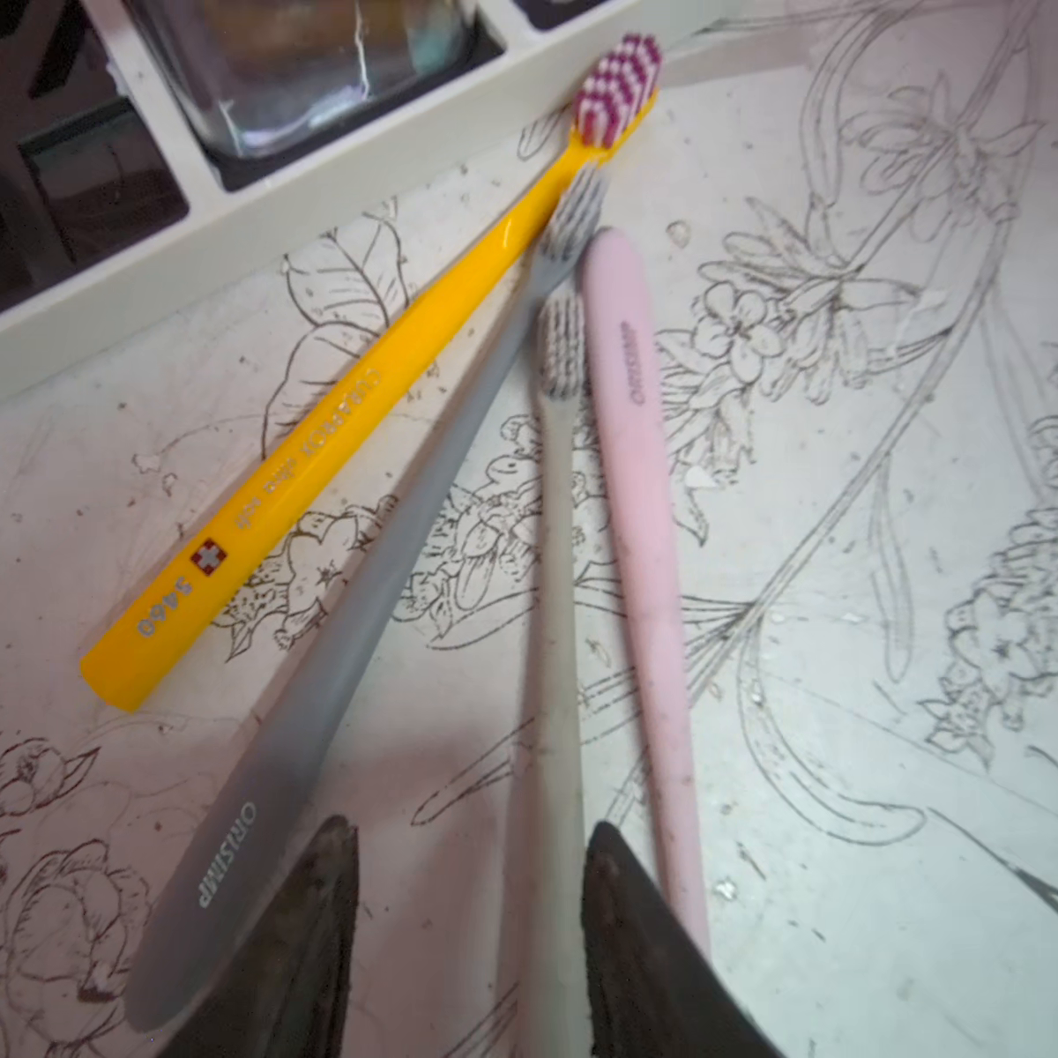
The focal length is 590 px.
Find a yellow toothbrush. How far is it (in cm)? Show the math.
Position in the image: (139, 648)
Endpoints: (99, 695), (657, 48)
Apparent span = sqrt((657 - 99)^2 + (695 - 48)^2) = 854 px
True span ≈ 17.6 cm
Depth = focal length * true span / apparent span = 590 * 17.6 / 854 = 12.2 cm
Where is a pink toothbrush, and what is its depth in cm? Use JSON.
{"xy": [615, 280], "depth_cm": 13.4}
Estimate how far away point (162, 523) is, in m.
0.130
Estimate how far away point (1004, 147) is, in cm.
15.2
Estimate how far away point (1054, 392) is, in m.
0.140
